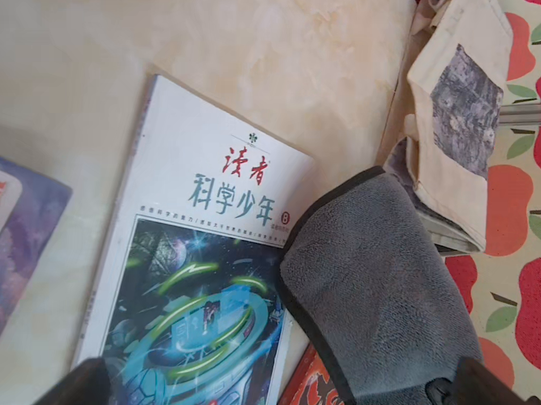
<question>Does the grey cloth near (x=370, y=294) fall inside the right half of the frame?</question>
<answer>yes</answer>
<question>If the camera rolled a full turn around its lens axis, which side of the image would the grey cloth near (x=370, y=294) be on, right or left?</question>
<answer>right</answer>
